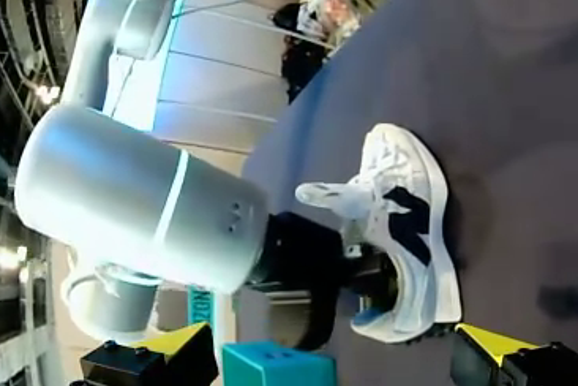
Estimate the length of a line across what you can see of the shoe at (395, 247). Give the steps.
True span ≈ 20.2 cm
Edge pixels: (361, 166), (430, 326)
Span in the image = √((430 − 361)² + (326 − 166)²) = 174 px
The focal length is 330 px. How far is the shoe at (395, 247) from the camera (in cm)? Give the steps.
Depth = focal length × true span ÷ span in the image = 330 × 20.2 ÷ 174 = 38.3 cm
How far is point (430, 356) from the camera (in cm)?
38.7
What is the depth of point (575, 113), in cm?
25.7
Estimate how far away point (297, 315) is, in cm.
27.6
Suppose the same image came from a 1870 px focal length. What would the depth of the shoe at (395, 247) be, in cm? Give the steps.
Depth = focal length × true span ÷ span in the image = 1870 × 20.2 ÷ 174 = 217.1 cm
